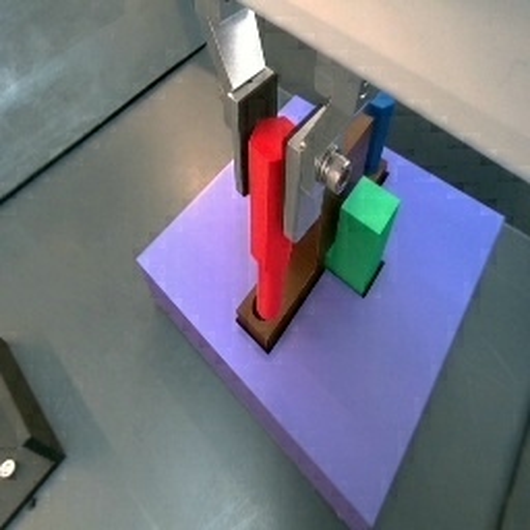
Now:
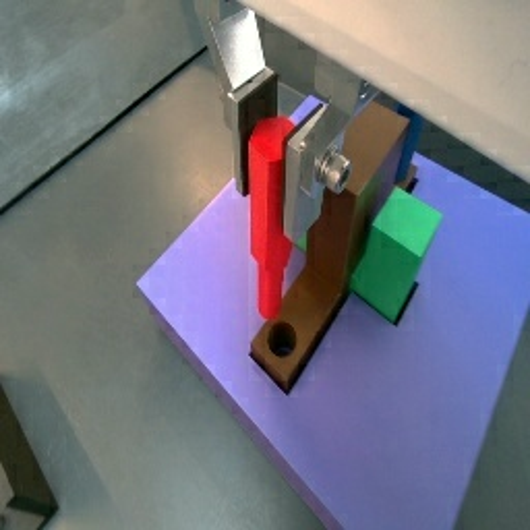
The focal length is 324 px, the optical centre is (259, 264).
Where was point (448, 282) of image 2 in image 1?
[410, 262]
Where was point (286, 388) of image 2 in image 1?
[268, 347]
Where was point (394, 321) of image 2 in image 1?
[362, 294]
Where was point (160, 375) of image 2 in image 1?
[157, 344]
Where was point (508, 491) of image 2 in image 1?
[456, 440]
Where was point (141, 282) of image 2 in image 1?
[141, 258]
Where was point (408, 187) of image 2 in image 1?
[379, 179]
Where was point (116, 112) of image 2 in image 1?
[116, 107]
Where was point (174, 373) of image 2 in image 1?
[170, 342]
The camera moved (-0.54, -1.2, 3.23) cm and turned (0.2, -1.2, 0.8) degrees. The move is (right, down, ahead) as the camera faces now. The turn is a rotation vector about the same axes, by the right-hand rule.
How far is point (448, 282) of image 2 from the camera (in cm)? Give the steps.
Same point in image 1: (410, 262)
Lens distortion: small
Corrected for the turn = (410, 262) rotated by (-0.2, 1.2, -0.8) degrees = (418, 261)
Disparity in x = 418 - 448 = -30 px
Pixels from centre = 418 - 259 = 159 px
Depth = (focal length × move right - pixels from centre × move ahead) / disparity = (324 × (-0.54) - 159 × 3.23) / (-30) = (-174.96 - 513.57) / (-30) = -688.53 / (-30) = 23.0 cm
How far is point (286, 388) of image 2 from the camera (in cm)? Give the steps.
Same point in image 1: (268, 347)
Lens distortion: small, but non-square pixels can throw off triangulation
Estimated depth ≈ 20.3 cm
